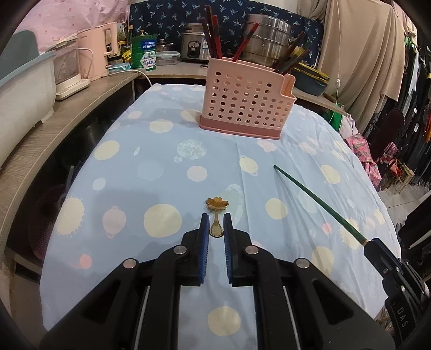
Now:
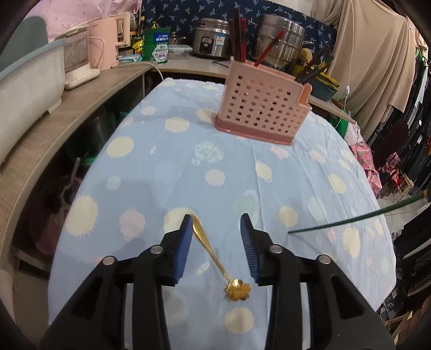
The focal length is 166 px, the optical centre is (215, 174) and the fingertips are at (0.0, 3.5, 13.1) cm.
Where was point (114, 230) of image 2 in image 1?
[98, 228]
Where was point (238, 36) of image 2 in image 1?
[212, 32]
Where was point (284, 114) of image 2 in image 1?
[267, 107]
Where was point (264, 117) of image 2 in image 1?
[247, 112]
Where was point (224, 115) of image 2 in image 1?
[206, 113]
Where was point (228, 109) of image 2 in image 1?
[209, 106]
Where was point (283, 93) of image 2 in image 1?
[264, 84]
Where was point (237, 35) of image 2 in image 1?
[211, 32]
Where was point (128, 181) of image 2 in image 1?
[112, 181]
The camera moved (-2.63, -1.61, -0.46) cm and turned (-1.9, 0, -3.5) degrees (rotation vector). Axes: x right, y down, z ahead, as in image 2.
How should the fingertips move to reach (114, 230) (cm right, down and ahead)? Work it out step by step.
Match in image 1: (98, 228)
Lens distortion: too large to triangulate
Depth by eye ~ 16.7 cm
Right of the camera ~ -12.4 cm
Down from the camera ~ 6.9 cm
Offset = (right, down, depth) - fingertips = (-12.4, 6.9, 16.7) - (0.0, 3.5, 13.1) = (-12.4, 3.4, 3.6) cm
Between the fingers? no
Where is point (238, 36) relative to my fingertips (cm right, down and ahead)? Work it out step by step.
Match in image 1: (212, 32)
Lens distortion: too large to triangulate
Depth by eye ~ 18.4 cm
Right of the camera ~ 3.4 cm
Down from the camera ~ -21.0 cm
Offset = (right, down, depth) - fingertips = (3.4, -21.0, 18.4) - (0.0, 3.5, 13.1) = (3.4, -24.5, 5.3) cm
Between the fingers? no
